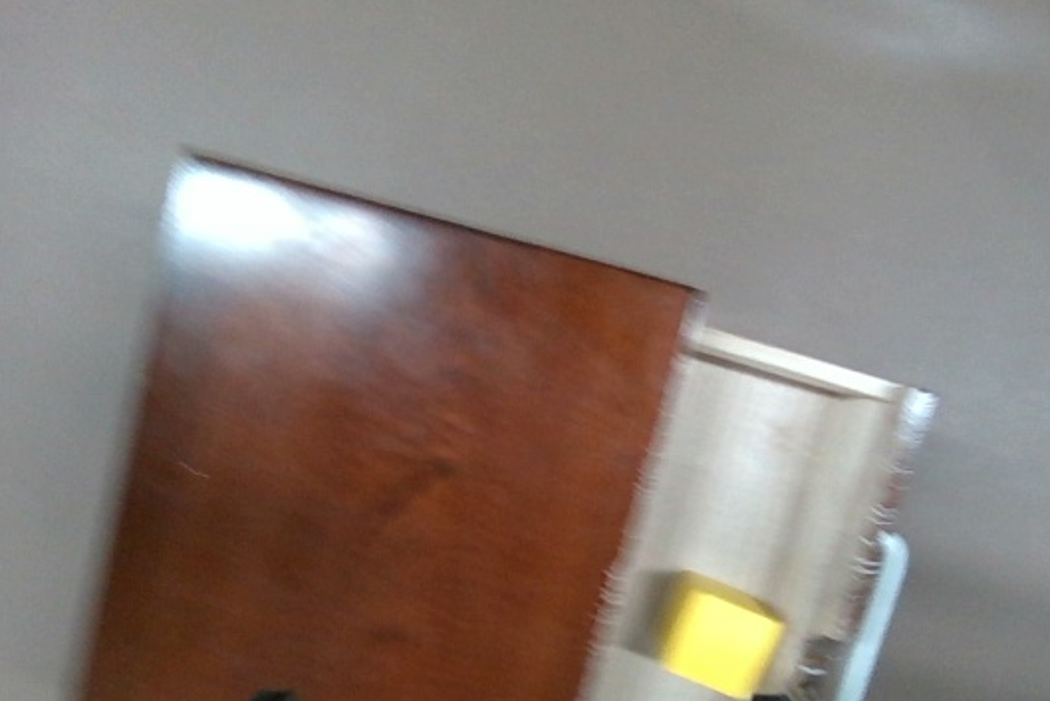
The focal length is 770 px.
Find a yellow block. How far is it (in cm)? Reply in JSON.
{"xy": [705, 634], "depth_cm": 44.1}
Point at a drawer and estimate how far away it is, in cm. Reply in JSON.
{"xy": [767, 473], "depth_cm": 46.0}
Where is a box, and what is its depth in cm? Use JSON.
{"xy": [368, 557], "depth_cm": 38.4}
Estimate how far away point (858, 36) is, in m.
0.559
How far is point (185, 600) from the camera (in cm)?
38.8
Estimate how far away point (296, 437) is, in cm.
37.9
